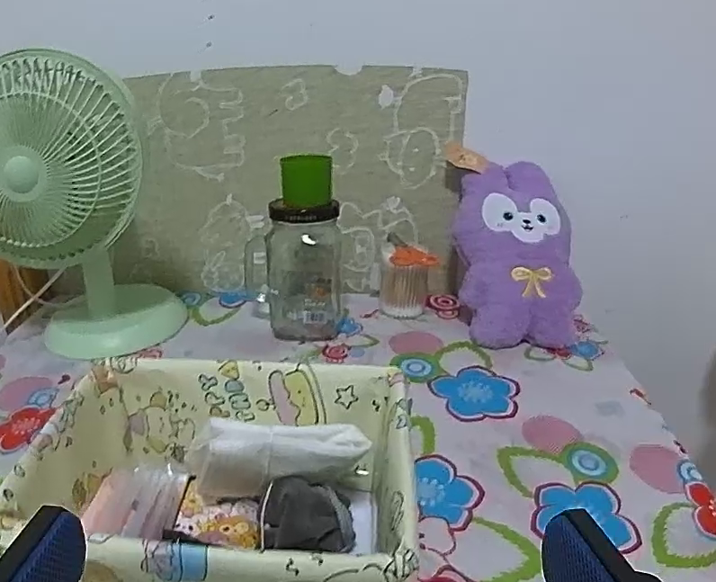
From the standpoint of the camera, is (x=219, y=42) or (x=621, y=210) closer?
(x=219, y=42)

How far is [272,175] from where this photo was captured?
660 mm

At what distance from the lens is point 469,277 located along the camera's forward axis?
1.941 feet

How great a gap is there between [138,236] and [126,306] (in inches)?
4.65

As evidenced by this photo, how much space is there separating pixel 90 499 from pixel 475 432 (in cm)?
29.3

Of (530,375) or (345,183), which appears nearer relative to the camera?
(530,375)

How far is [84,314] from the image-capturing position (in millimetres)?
588

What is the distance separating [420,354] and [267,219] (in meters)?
0.266

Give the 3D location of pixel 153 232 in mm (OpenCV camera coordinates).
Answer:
(-262, -80, 680)

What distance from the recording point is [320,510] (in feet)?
0.913

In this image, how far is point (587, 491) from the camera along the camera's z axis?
360mm

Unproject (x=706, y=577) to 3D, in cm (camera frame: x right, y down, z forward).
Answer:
(23.4, 17.6, 27.3)

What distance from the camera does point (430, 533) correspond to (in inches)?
12.90

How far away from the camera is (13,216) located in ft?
1.421

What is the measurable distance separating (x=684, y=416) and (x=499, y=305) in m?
0.492

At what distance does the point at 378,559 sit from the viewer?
19.2 centimetres

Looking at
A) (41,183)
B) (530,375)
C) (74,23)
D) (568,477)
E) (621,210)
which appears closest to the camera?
(568,477)

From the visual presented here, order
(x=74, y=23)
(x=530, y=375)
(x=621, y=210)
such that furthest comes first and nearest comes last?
(x=621, y=210) → (x=74, y=23) → (x=530, y=375)

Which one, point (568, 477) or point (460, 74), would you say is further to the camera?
point (460, 74)

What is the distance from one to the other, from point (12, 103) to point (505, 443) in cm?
50.7

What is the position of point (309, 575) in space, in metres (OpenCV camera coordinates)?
(-0.017, 0.107, 0.190)

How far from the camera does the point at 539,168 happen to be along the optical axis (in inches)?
25.04

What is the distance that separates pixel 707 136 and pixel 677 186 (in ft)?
0.289
